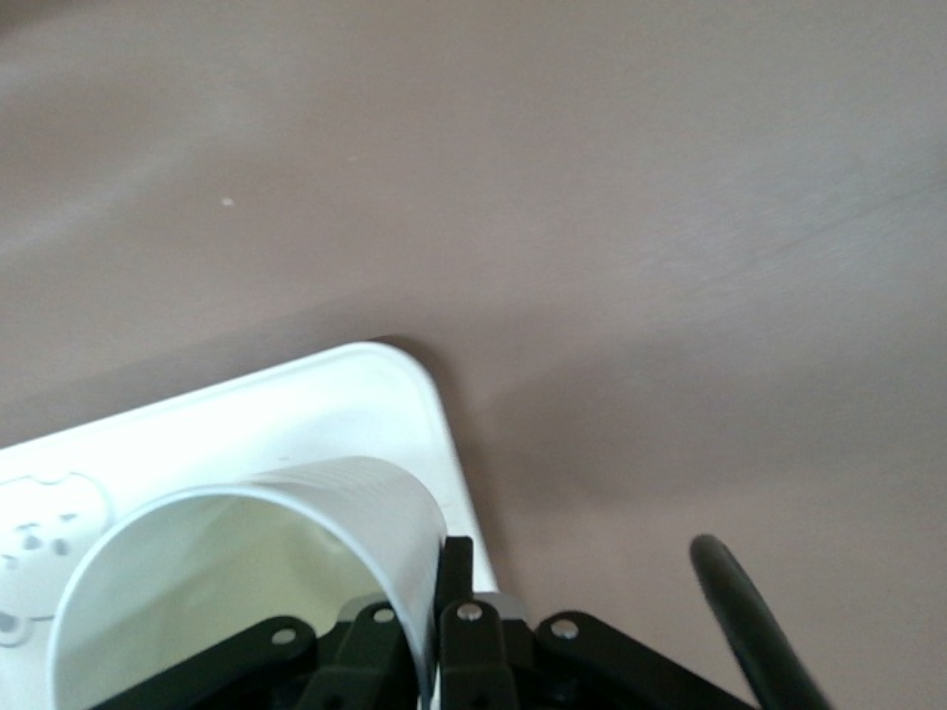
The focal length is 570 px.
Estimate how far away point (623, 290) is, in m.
0.249
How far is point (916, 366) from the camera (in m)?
0.236
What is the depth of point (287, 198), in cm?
26.5
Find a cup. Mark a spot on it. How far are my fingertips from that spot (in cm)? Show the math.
Where the fingertips would meet: pixel (439, 565), depth ≈ 16.4 cm
Cup: pixel (298, 540), depth ≈ 18.1 cm
Ahead = object depth - fingertip depth = 18.1 - 16.4 = 1.7 cm
Right of the fingertips ≈ -4.6 cm
Down from the fingertips ≈ -0.2 cm
Distance = sqrt(ahead^2 + right^2 + down^2) = sqrt(1.7^2 + (-4.6)^2 + (-0.2)^2) = 4.9 cm
